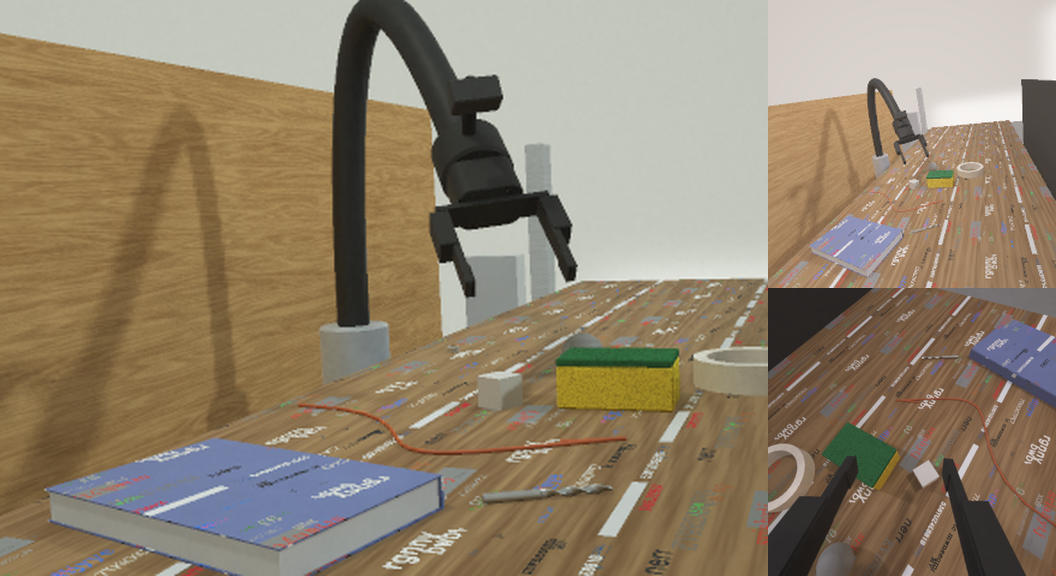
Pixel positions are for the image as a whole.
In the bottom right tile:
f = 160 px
Say how far the ball at (836, 560) is from the book at (1036, 362).
A. 0.424 m
B. 0.679 m
Answer: A
does the spot at pixel (891, 352) exceed 0.5 m in distance from the camera
A. No
B. Yes
Answer: A
Need depth of the ball at (836, 560) from the camera.
A. 0.368 m
B. 1.649 m
C. 0.174 m
D. 0.779 m
Answer: C
Depth to the block at (925, 474), please.
A. 0.138 m
B. 0.216 m
C. 0.339 m
Answer: B
